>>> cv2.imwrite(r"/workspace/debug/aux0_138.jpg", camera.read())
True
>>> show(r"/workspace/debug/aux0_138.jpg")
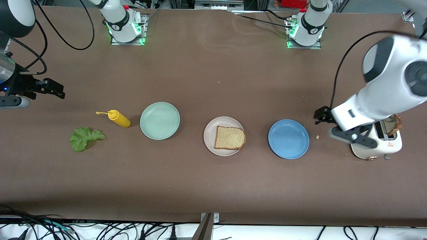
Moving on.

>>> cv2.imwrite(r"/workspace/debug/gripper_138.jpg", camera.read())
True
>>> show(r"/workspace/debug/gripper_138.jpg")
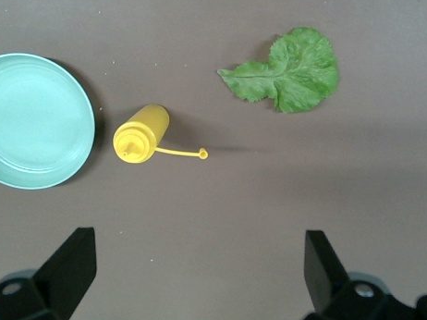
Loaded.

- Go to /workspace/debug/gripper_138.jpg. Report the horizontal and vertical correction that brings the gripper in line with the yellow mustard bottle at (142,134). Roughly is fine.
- left: 78mm / up: 5mm
